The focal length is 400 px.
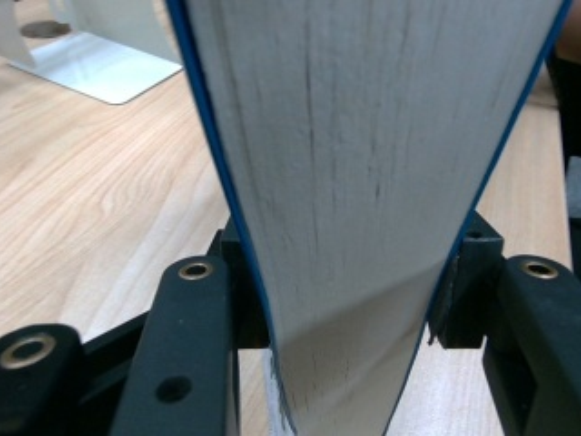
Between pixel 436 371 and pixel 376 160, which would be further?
pixel 436 371

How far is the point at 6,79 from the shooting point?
13.87 inches

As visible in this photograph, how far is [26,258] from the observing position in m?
0.222

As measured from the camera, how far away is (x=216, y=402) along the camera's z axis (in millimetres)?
49

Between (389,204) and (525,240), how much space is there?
229 millimetres

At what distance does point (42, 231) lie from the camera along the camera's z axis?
0.775ft

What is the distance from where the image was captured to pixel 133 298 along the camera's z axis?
20.7 cm

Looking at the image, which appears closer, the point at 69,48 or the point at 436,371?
the point at 436,371

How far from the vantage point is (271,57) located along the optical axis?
0.043 meters

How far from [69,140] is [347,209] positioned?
0.970ft

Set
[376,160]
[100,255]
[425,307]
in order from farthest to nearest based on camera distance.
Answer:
[100,255], [425,307], [376,160]

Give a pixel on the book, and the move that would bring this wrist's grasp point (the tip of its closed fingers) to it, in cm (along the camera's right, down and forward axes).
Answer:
(360, 137), offset (-0.9, -1.3, -5.9)

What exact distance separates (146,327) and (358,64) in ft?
0.162

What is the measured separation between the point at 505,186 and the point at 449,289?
0.793ft

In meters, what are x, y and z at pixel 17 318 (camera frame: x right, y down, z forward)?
(-0.131, 0.048, 0.198)

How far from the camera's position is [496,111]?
52mm

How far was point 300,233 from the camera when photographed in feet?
0.202

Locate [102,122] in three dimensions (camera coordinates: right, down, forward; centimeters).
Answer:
(-14.5, -7.4, 31.4)
